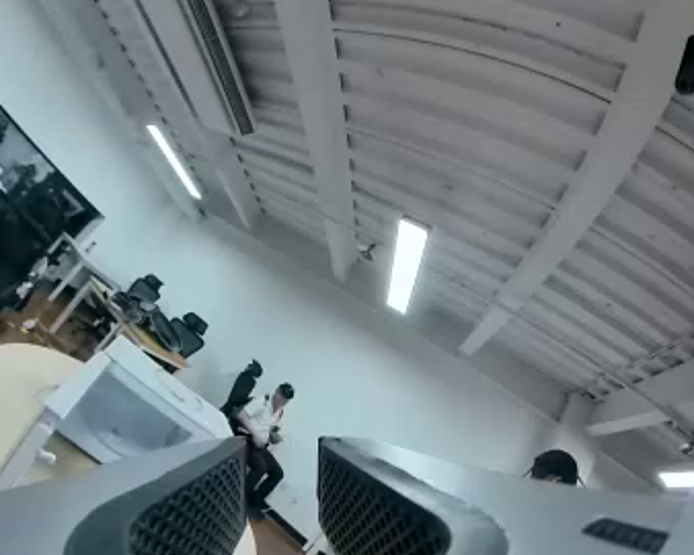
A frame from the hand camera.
range delta the spot at pixel column 187, row 173 minus the spot at pixel column 557, row 301: 3.6 feet.
the microwave near column 124, row 414 distance from lens: 2.4 feet.
farther item, the spot at pixel column 452, row 151 vs the spot at pixel column 374, row 325: The spot at pixel column 374, row 325.
the spot at pixel column 360, row 101 depth from viewpoint: 6.9 feet.
